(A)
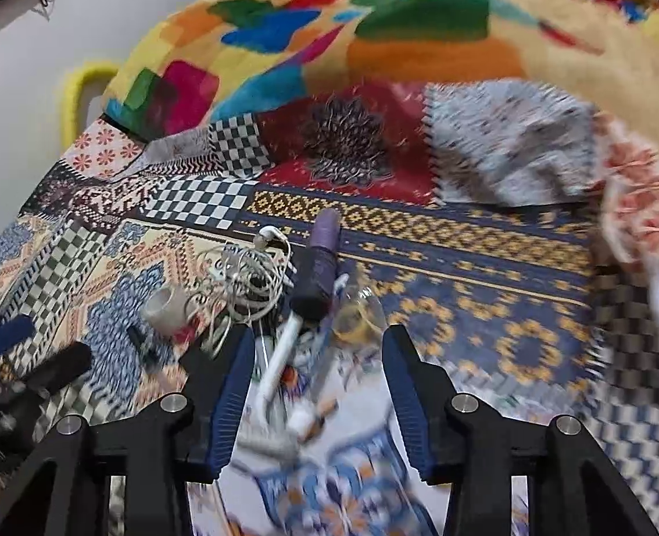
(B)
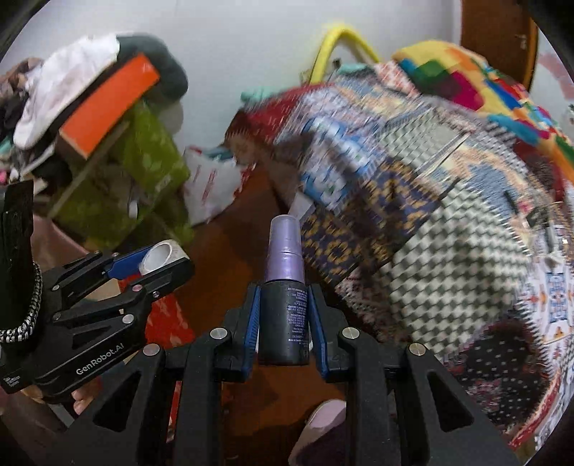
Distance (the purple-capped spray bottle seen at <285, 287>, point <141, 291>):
8.2 centimetres
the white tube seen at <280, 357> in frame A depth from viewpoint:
21.4 centimetres
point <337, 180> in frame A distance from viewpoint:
37.4 centimetres
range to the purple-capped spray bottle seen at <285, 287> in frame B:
10.7 centimetres
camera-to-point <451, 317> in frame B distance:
23.2 centimetres
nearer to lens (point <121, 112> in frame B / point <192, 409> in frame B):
point <192, 409> in frame B
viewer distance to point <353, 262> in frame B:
36.6 centimetres
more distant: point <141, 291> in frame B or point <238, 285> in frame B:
point <238, 285> in frame B
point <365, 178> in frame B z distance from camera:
29.3 centimetres
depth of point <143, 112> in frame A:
55.4 centimetres
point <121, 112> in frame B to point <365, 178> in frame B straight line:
49.7 centimetres
